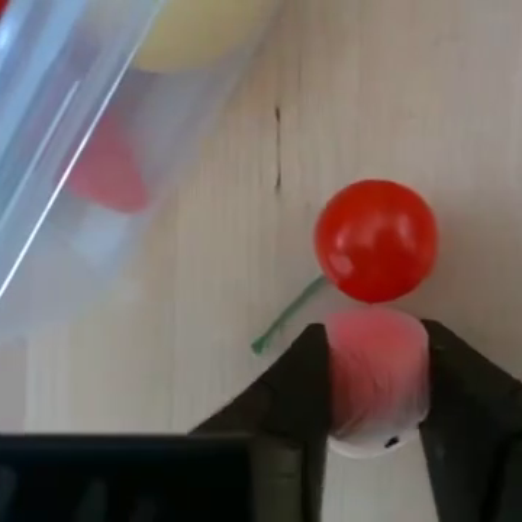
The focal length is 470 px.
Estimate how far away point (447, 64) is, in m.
0.10
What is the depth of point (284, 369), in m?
0.08
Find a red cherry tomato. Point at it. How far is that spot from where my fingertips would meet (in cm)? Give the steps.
Where the fingertips would meet: pixel (374, 347), depth ≈ 11.0 cm
Red cherry tomato: pixel (376, 224), depth ≈ 8.6 cm
Forward = object depth − fingertip depth = 8.6 − 11.0 = -2.4 cm
Right of the fingertips ≈ -0.2 cm
Down from the fingertips ≈ -2.7 cm
Straight-line distance = √(forward² + right² + down²) = √((-2.4)² + (-0.2)² + (-2.7)²) = 3.6 cm
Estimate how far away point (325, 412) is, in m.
0.09
